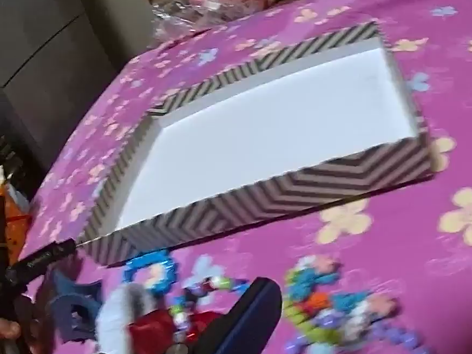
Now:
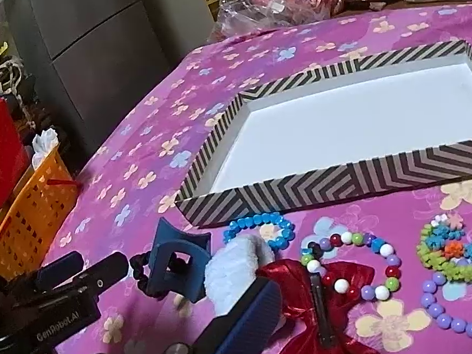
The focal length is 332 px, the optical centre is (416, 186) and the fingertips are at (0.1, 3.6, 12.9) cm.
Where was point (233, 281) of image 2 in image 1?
[112, 338]
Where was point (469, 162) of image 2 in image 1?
[346, 182]
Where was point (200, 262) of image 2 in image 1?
[92, 313]
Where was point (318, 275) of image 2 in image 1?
[182, 331]
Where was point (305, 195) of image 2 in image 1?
[180, 233]
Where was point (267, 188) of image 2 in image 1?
[143, 228]
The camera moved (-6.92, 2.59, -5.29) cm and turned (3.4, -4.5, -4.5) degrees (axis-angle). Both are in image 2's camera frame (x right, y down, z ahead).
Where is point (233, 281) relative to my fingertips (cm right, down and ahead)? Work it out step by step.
Match in image 1: (112, 338)
Lens distortion: too large to triangulate
Estimated depth ≈ 18.7 cm
Right of the camera ≈ -12.0 cm
Down from the camera ≈ 6.2 cm
Offset = (right, down, depth) - fingertips = (-12.0, 6.2, 18.7) - (0.1, 3.6, 12.9) = (-12.1, 2.6, 5.8) cm
Would the fingertips close on that exact spot? no
